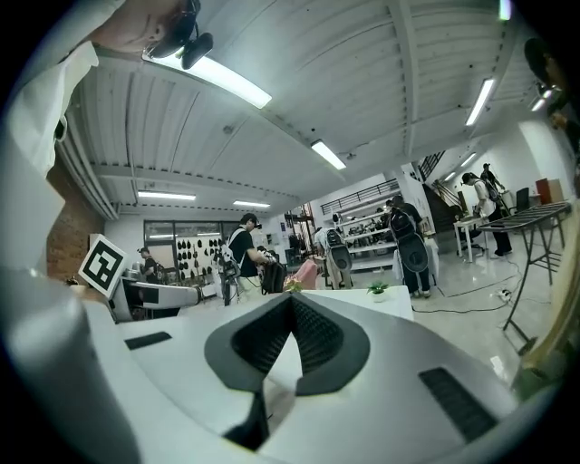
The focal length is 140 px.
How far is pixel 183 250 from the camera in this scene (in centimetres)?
379.1

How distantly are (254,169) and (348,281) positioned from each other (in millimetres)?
3079

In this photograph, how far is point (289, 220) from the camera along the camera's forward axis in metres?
6.116

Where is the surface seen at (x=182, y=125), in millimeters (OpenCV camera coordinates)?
(-1503, -1394, 1304)

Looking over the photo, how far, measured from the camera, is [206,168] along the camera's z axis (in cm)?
237.8

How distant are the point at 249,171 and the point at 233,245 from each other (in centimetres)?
207.4

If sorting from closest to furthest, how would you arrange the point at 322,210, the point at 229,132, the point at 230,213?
1. the point at 229,132
2. the point at 230,213
3. the point at 322,210

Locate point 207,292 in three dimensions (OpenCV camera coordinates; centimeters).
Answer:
(-272.8, 211.1, 376.7)

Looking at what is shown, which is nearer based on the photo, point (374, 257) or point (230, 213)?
point (374, 257)

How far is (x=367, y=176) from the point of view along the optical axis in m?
3.786

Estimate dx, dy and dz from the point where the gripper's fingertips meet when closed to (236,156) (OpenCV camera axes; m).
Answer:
(-1.055, -1.392, 2.201)

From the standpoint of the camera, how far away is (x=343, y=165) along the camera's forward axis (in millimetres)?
2660

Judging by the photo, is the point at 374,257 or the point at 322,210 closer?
the point at 374,257

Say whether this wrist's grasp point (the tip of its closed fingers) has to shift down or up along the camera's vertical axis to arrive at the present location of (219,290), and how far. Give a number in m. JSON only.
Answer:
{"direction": "down", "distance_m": 1.938}

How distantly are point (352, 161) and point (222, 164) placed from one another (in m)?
3.119

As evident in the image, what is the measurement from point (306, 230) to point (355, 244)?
2.904 metres

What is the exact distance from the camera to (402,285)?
1894mm

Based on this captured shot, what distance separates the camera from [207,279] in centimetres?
410.9

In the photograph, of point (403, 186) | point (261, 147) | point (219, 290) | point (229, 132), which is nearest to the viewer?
point (229, 132)

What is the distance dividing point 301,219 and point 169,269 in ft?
17.983

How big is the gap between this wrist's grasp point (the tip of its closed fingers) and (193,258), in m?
5.205

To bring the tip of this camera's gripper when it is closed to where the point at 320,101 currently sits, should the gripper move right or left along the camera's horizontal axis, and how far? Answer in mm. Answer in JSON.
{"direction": "right", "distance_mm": 399}

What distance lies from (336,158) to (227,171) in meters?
2.271

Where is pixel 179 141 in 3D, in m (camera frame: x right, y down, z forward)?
(-1.734, -1.317, 1.545)

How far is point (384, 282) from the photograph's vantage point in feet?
7.726

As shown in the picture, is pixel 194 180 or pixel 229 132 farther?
pixel 194 180

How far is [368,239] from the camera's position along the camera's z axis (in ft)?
12.949
